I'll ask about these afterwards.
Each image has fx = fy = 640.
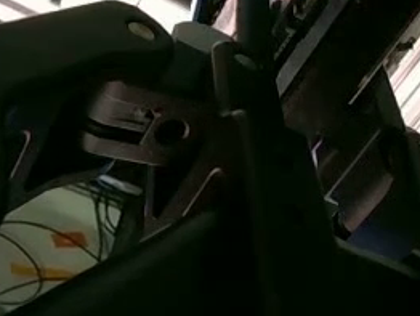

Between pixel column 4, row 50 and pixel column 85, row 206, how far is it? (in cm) Approx. 155.2 cm.
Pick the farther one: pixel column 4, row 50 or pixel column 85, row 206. Pixel column 85, row 206.
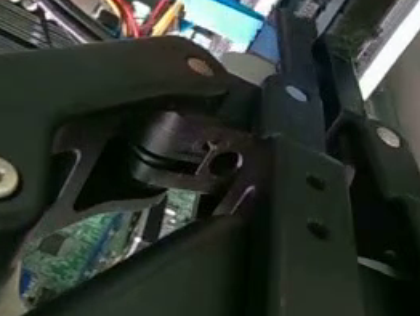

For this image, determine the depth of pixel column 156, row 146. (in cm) Approx. 10.9 cm.
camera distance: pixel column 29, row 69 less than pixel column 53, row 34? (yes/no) Yes.
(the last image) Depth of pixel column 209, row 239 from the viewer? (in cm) Approx. 8.5 cm.
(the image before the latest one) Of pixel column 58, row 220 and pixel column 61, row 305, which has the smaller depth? Pixel column 61, row 305.
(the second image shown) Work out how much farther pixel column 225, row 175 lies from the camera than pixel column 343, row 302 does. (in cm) Approx. 4.0 cm.
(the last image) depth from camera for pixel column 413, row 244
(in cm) Approx. 9.2 cm.
